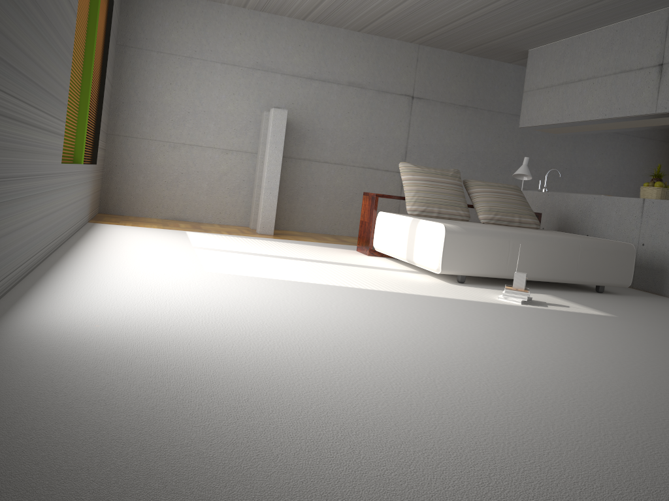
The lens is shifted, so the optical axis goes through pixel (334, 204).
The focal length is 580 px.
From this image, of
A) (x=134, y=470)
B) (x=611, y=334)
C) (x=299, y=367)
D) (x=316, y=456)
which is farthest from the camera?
(x=611, y=334)

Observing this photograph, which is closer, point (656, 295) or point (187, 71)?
point (656, 295)

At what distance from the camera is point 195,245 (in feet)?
18.6

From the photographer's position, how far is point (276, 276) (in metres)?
4.41

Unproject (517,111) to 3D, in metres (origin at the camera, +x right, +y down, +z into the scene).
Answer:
(3.11, -1.58, 9.79)

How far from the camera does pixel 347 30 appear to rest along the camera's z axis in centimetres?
879

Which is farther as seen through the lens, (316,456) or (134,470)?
(316,456)

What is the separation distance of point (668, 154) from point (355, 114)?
6.23 m

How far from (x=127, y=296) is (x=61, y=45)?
5.64 feet

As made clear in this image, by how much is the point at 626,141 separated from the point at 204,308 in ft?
31.8

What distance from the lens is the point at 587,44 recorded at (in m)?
7.55

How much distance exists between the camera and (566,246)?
17.8 feet

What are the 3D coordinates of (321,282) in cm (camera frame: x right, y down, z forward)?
(-10, 59, 439)

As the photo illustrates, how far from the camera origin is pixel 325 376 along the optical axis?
2.21 metres

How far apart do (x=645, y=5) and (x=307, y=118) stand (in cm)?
458

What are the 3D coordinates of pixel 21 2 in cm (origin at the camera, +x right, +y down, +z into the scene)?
(-139, -90, 256)

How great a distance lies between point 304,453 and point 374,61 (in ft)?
26.2

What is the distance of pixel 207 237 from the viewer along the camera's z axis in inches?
257

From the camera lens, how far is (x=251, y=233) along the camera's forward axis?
25.0ft

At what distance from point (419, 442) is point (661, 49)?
6276 millimetres

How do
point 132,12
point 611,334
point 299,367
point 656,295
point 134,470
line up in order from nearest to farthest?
point 134,470
point 299,367
point 611,334
point 656,295
point 132,12

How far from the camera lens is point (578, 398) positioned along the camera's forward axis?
7.60 ft

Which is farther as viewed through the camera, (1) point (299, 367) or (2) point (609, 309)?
(2) point (609, 309)
